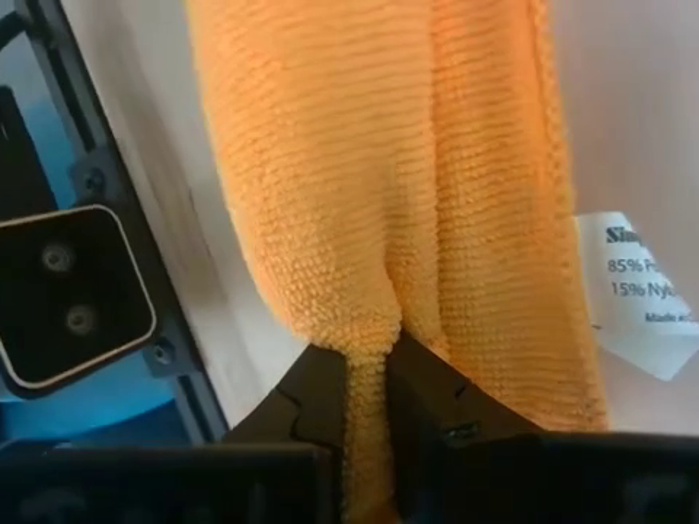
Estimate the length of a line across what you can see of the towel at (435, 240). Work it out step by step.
Real span ≈ 5.8 cm
Endpoints: (248, 267), (574, 220)
Apparent span = √((574 − 248)² + (267 − 220)²) = 329 px
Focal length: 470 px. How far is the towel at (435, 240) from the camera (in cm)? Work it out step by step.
Distance = focal length × real span / apparent span = 470 × 5.8 / 329 = 8.3 cm
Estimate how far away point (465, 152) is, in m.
0.087
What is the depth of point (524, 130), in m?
0.082
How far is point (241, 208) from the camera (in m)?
0.089
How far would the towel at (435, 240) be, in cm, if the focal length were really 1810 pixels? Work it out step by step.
Distance = focal length × real span / apparent span = 1810 × 5.8 / 329 = 31.9 cm
